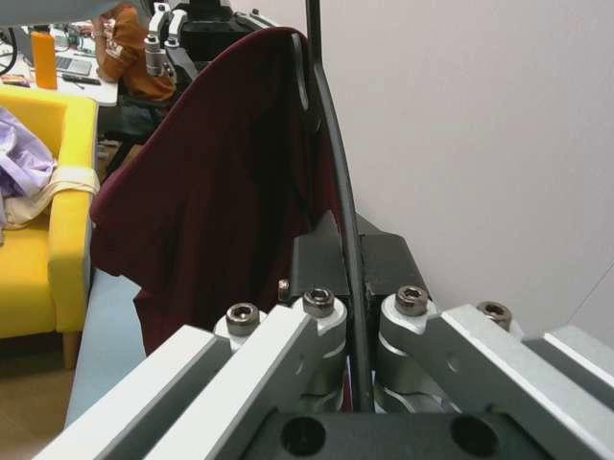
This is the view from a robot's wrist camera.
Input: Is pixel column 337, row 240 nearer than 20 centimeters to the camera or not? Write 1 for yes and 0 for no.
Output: 1
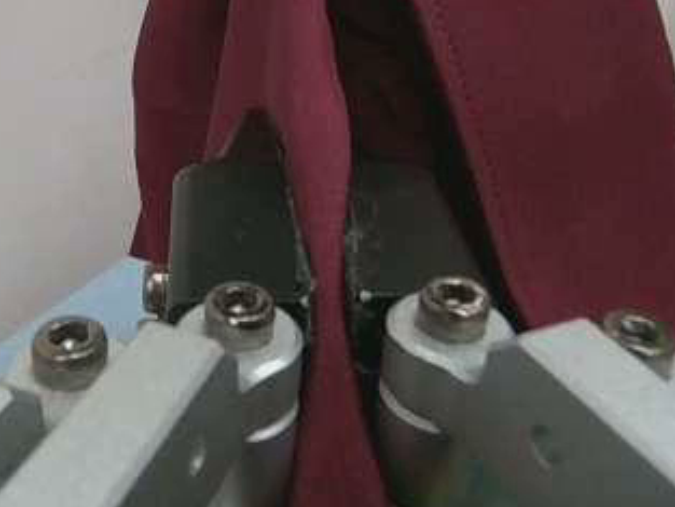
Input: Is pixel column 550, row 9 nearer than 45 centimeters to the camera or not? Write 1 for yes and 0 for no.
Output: 1
